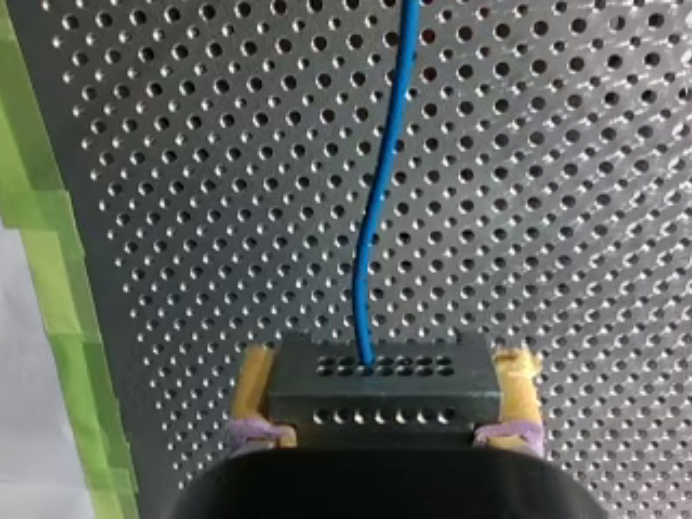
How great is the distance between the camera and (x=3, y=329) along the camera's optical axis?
1.593 feet

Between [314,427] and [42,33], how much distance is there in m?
0.36

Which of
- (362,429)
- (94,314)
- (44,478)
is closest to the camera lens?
(362,429)

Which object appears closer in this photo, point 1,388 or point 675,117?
point 675,117

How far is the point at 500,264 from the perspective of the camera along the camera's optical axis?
0.41 metres

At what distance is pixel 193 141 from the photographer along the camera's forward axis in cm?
40.2

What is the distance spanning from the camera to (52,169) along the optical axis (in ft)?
1.38

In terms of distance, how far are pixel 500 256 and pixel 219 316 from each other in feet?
0.64

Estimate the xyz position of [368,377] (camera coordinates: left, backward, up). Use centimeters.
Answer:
(-0.4, -11.6, -2.1)

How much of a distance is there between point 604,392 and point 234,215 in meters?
0.28

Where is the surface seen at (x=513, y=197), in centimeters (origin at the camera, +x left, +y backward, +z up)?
(-10.2, -39.1, 3.7)

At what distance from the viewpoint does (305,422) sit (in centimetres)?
11.4

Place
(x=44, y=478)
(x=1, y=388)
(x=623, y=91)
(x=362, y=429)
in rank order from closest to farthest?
(x=362, y=429) → (x=623, y=91) → (x=1, y=388) → (x=44, y=478)

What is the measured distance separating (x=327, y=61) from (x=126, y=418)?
0.31 meters

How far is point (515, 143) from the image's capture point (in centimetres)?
37.8

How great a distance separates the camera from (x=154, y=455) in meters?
0.52

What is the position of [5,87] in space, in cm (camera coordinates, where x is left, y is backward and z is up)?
(20.2, -40.2, 10.2)

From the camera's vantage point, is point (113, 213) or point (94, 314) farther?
point (94, 314)

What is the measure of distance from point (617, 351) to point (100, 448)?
0.40 metres

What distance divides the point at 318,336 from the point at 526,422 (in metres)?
0.34

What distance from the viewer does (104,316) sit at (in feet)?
1.53

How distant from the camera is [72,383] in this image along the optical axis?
49.7 centimetres

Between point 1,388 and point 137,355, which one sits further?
point 1,388
